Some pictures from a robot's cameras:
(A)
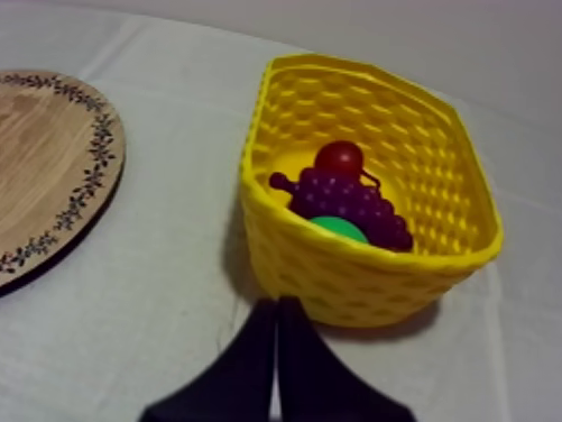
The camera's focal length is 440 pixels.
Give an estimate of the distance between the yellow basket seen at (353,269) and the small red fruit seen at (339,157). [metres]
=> I'd say 0.166 m.
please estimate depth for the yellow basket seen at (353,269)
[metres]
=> I'd say 0.237 m.
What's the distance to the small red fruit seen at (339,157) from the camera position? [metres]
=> The camera is 0.382 m from the small red fruit seen at (339,157).
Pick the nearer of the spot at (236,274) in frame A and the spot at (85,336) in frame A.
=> The spot at (85,336) in frame A is the nearer one.
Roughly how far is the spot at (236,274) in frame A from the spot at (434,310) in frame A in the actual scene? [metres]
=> Just about 0.164 m.
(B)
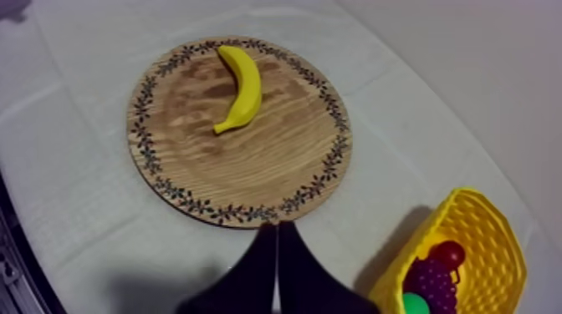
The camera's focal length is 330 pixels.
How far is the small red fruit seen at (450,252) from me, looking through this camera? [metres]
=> Roughly 0.389 m from the viewpoint.
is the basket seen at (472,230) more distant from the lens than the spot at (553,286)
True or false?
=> False
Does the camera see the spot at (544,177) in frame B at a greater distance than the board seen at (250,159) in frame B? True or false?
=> True
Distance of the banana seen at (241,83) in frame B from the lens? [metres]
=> About 0.423 m from the camera.
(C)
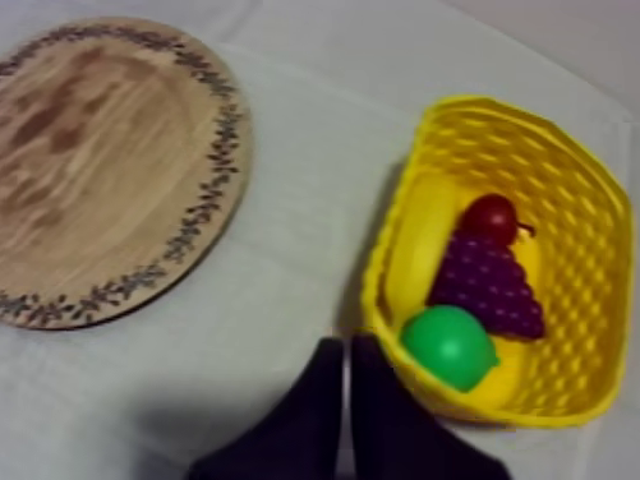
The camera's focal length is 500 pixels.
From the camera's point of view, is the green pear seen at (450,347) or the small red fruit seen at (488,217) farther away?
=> That's the small red fruit.
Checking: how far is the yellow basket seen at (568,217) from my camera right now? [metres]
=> I'd estimate 0.372 m.
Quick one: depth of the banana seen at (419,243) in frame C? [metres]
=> The camera is 0.327 m from the banana seen at (419,243) in frame C.
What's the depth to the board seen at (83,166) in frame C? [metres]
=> 0.370 m.
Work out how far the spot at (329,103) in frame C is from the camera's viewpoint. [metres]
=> Around 0.433 m.
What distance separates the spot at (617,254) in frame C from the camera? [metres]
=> 0.319 m or so.
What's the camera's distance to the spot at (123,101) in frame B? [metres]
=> Roughly 0.385 m.
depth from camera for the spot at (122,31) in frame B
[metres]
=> The camera is 0.437 m from the spot at (122,31) in frame B.
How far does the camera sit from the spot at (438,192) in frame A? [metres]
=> That's 0.363 m.
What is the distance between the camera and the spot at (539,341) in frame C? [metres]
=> It's about 0.354 m away.
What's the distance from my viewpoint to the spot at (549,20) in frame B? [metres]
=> Roughly 0.384 m.
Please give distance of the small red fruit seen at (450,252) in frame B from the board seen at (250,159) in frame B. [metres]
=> Approximately 0.295 m.
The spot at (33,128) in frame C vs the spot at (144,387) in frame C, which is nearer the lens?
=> Should be the spot at (144,387) in frame C.
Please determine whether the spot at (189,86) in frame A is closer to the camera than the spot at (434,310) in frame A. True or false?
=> False
